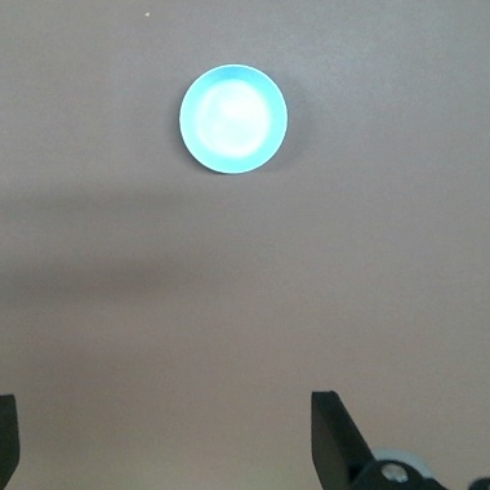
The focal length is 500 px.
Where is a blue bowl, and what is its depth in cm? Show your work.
Position in the image: (232, 120)
Edges: (178, 119), (288, 119)
Apparent size = 288 - 178 = 110 px
Real size ≈ 12.5 cm
Depth = focal length · real size / apparent size = 500 · 12.5 / 110 = 56.8 cm
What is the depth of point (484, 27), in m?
0.566
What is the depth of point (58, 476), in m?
0.701
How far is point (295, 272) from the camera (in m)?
0.631
